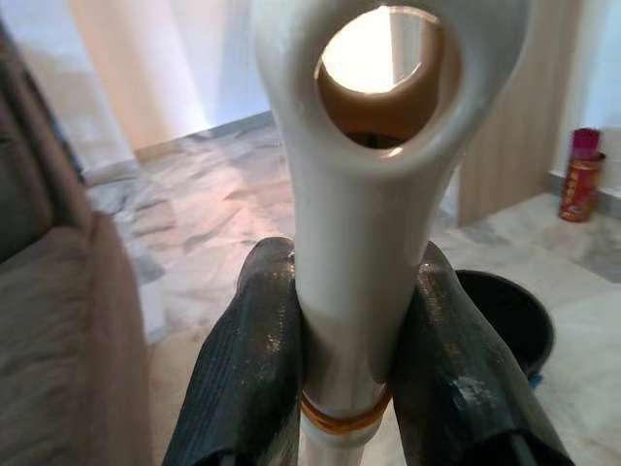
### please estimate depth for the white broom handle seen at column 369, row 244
5.7 centimetres

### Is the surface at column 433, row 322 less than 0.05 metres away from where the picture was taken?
no

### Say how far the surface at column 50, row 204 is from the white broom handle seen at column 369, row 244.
96.0 centimetres

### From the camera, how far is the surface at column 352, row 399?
8.2 centimetres

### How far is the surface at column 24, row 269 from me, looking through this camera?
75.3 centimetres

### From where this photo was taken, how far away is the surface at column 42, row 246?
78.8 centimetres

